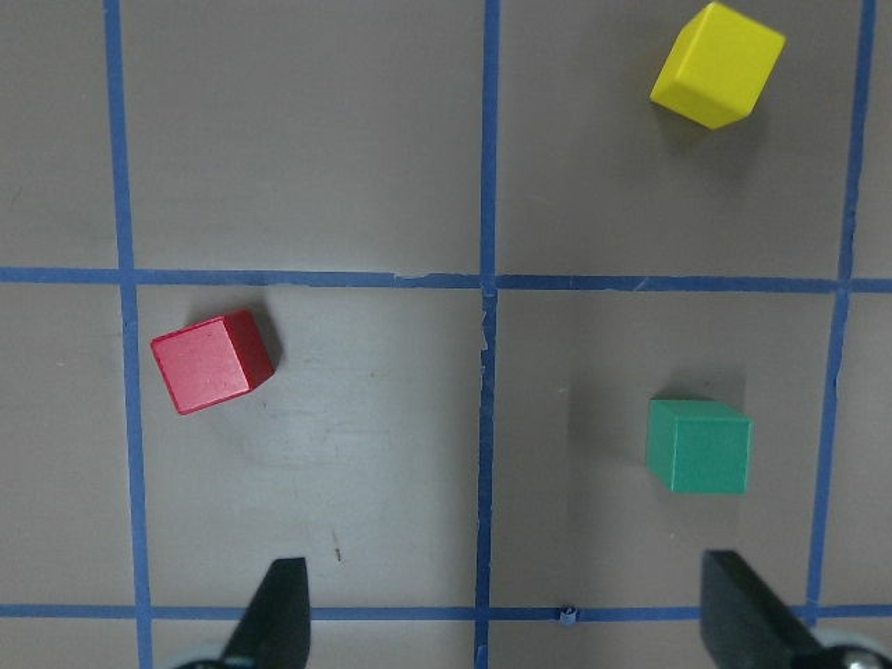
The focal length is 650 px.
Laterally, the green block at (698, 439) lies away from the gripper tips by 13.9 centimeters to the right.
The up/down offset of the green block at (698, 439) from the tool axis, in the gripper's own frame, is 3.3 centimeters down.
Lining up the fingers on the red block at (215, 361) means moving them 15.3 centimeters to the left and 1.8 centimeters up.
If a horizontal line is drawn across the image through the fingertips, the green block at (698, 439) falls above it.
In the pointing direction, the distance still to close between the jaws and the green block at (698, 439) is 23.7 centimeters.
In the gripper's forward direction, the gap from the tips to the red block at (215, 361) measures 22.4 centimeters.
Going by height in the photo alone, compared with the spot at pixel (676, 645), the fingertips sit higher.
